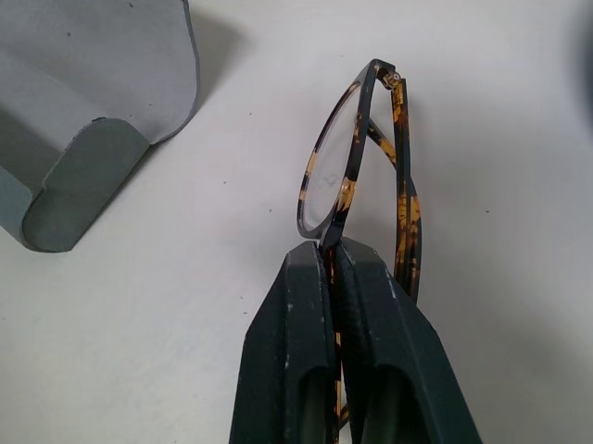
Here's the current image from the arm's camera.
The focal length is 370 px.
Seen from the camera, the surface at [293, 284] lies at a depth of 7.3 cm.
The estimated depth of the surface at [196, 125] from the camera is 17.2 cm.
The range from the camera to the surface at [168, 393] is 13.2 cm.
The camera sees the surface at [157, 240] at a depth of 15.4 cm.
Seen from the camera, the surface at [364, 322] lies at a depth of 6.3 cm.
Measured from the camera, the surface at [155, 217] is 15.7 cm away.
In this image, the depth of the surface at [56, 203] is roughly 15.7 cm.
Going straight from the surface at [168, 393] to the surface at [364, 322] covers 10.0 cm.
